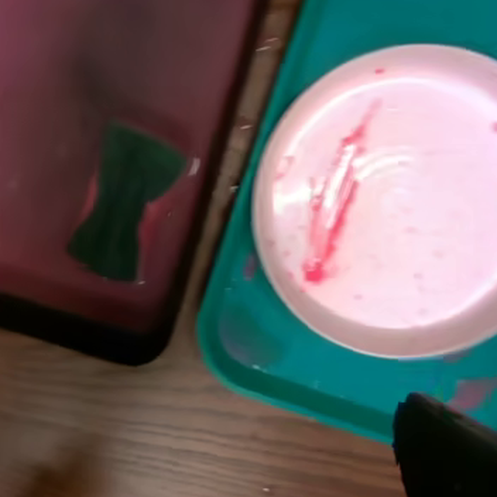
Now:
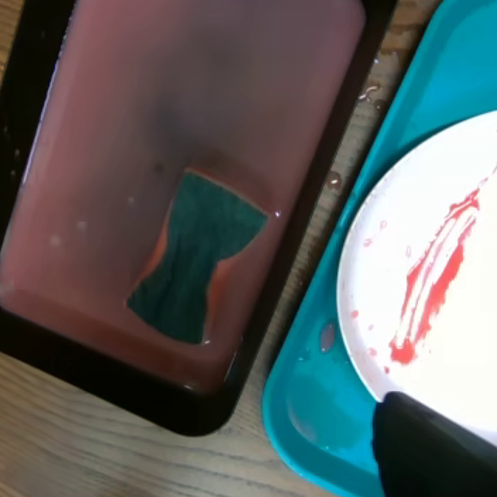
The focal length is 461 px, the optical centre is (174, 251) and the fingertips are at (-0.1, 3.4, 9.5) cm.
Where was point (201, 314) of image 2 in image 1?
[134, 254]
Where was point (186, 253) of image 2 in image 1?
[116, 199]
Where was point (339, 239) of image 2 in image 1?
[251, 176]
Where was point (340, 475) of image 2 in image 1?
[273, 388]
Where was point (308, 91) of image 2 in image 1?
[214, 42]
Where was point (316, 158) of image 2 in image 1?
[226, 103]
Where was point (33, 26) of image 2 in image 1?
out of view
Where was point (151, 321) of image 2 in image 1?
[90, 267]
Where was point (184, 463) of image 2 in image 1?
[131, 402]
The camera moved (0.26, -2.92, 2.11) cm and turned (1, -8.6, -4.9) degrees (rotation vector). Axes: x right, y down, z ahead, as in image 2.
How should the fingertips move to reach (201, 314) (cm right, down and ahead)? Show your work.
Match in image 1: (134, 254)
Lens distortion: small
Without the rotation = (134, 254) rotated by (-1, 8.6, 4.9) degrees = (203, 262)
Disparity in y = 262 - 314 = -52 px
Pixels from centre = 262 - 251 = 11 px
Depth = (focal length · move down - pixels from centre · move ahead) / disparity = (461 · (-2.92) - 11 · 2.11) / (-52) = (-1346.12 - 23.21) / (-52) = -1369.33 / (-52) = 26.3 cm
Right of the camera = (x - centre x) · depth / focal length = (201 - 174) · 26.3 / 461 = 1.5 cm
Down from the camera = (y - centre y) · depth / focal length = (314 - 251) · 26.3 / 461 = 3.6 cm
From the fingertips = (right, down, depth) - fingertips = (1.5, 3.6, 26.3) - (-0.1, 3.4, 9.5) = (1.6, 0.2, 16.8) cm
Between the fingers? no
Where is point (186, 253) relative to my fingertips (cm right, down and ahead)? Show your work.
Match in image 1: (116, 199)
Lens distortion: small
Without the rotation = (116, 199) rotated by (-1, 8.6, 4.9) degrees = (190, 206)
Disparity in y = 206 - 253 = -47 px
Pixels from centre = 206 - 251 = -45 px
Depth = (focal length · move down - pixels from centre · move ahead) / disparity = (461 · (-2.92) - (-45) · 2.11) / (-47) = (-1346.12 - (-94.95)) / (-47) = -1251.17 / (-47) = 26.6 cm
Right of the camera = (x - centre x) · depth / focal length = (186 - 174) · 26.6 / 461 = 0.7 cm
Down from the camera = (y - centre y) · depth / focal length = (253 - 251) · 26.6 / 461 = 0.1 cm
From the fingertips = (right, down, depth) - fingertips = (0.7, 0.1, 26.6) - (-0.1, 3.4, 9.5) = (0.8, -3.3, 17.1) cm
Between the fingers? no
